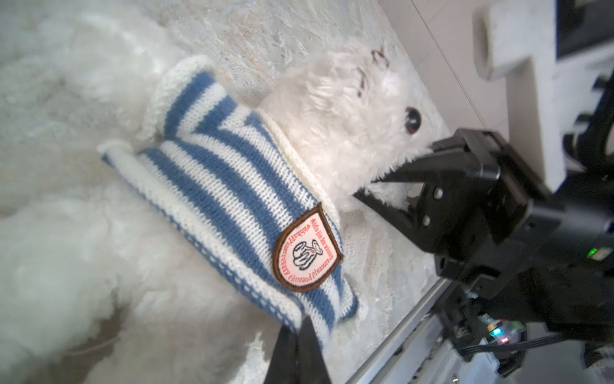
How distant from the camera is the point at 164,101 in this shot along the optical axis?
111mm

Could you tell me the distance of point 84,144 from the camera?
15.9 centimetres

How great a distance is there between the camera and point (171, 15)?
23.6cm

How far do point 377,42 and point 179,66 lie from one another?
0.522 metres

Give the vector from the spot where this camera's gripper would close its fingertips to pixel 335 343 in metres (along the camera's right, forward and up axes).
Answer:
(0.038, 0.110, -0.072)

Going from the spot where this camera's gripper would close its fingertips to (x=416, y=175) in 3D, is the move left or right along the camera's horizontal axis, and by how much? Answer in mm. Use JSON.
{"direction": "right", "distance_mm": 78}

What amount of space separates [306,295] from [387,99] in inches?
4.18

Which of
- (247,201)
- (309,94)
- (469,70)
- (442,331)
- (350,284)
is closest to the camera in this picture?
(247,201)

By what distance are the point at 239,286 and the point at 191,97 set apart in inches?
3.65

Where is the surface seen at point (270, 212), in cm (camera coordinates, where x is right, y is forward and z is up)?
(-1.2, 9.8, -0.3)

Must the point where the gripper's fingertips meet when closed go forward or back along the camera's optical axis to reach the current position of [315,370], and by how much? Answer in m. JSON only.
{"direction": "back", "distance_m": 0.031}

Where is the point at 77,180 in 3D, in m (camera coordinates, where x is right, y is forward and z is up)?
(-0.152, 0.150, 0.016)

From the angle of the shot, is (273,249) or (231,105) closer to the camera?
(273,249)

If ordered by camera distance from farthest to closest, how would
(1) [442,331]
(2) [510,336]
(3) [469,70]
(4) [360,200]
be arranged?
(3) [469,70]
(2) [510,336]
(1) [442,331]
(4) [360,200]

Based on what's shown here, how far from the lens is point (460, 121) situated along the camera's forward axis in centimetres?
54.6

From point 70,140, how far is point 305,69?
0.174 meters

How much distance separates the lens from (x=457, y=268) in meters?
0.131

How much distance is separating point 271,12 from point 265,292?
38.8cm

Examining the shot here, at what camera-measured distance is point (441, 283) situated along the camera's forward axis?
1.001 feet

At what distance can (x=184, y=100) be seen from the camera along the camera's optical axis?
112mm

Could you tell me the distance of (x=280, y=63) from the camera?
0.974ft

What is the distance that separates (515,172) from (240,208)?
151mm

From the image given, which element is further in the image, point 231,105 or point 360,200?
point 360,200

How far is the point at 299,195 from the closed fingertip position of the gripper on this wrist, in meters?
0.056

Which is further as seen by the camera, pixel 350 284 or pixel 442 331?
pixel 442 331

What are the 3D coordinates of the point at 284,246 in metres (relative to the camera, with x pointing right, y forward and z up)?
(-0.006, 0.097, -0.018)

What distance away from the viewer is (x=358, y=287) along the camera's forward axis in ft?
0.780
